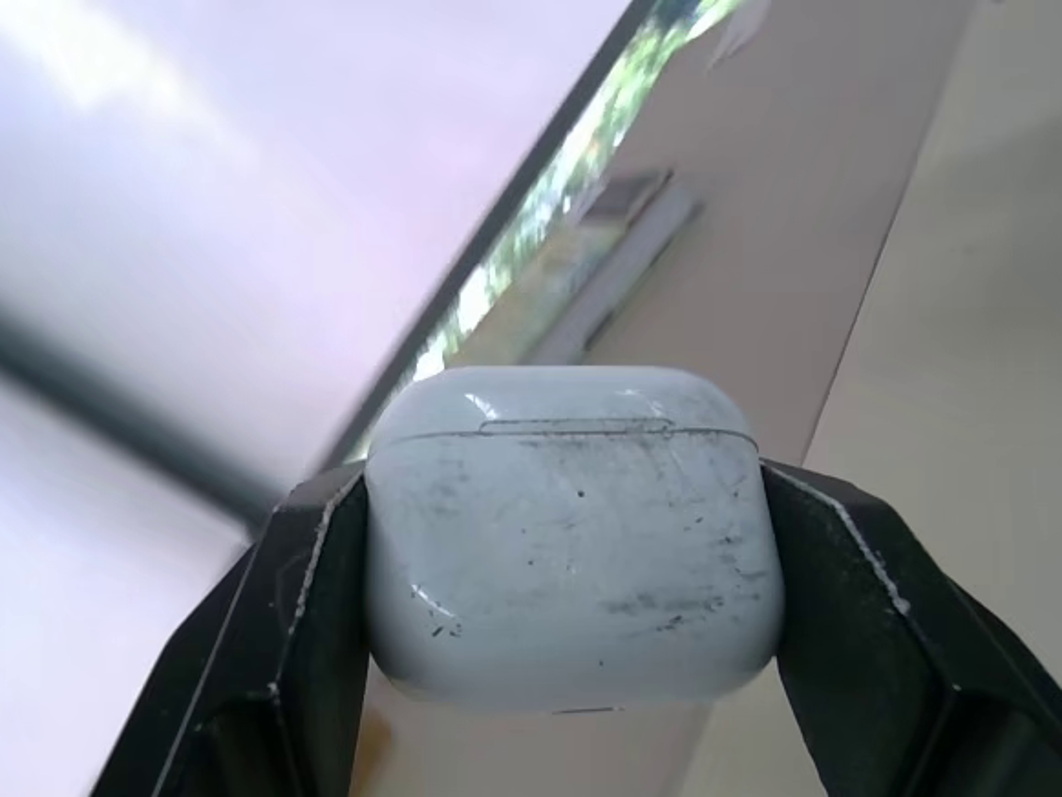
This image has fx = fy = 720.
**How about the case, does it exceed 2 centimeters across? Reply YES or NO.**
YES

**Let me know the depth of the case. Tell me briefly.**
8.2 centimeters, roughly.

